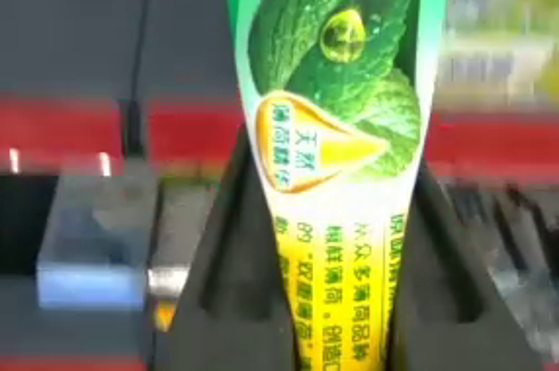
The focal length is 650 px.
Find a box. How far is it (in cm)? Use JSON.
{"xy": [96, 243], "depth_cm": 73.9}
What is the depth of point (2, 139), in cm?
37.8
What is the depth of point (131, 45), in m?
0.405
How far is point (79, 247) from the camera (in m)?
0.733
